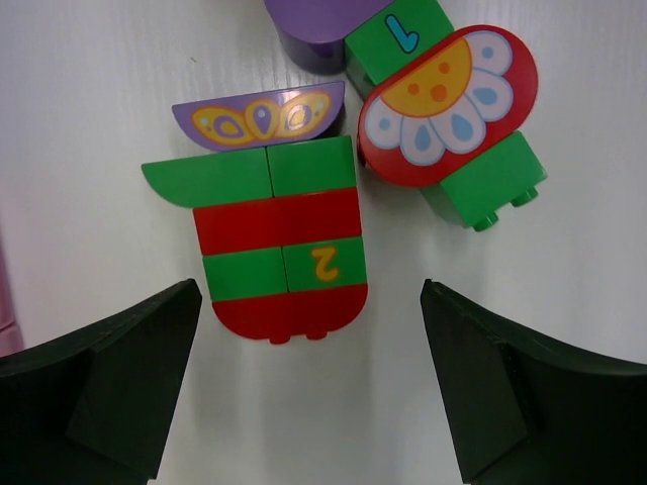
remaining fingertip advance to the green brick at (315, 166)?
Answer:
0.035m
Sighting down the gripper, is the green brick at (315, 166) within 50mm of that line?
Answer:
Yes
